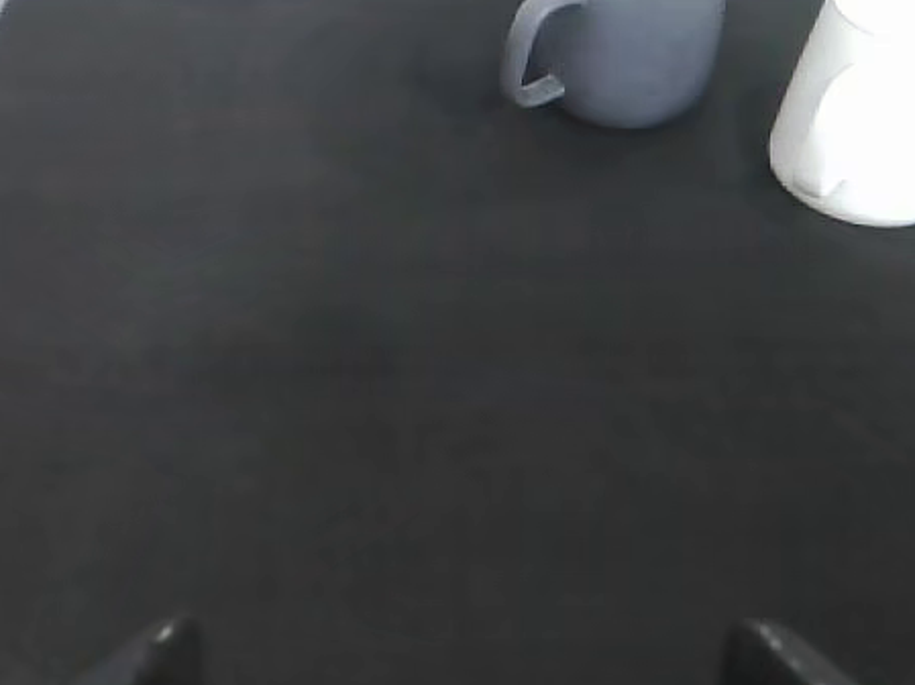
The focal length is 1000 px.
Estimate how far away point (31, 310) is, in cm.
41.1
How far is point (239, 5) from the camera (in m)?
0.58
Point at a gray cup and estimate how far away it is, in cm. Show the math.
Position in the image: (626, 35)
Edge pixels: (506, 46), (716, 46)
Span in the image = 716 - 506 = 210 px
Real span ~ 10.0 cm
Depth = focal length * real span / span in the image = 1000 * 10.0 / 210 = 47.6 cm
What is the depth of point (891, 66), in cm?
40.8
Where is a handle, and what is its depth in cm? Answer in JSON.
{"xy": [530, 15], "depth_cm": 44.6}
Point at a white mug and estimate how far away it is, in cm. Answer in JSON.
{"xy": [911, 47], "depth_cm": 40.2}
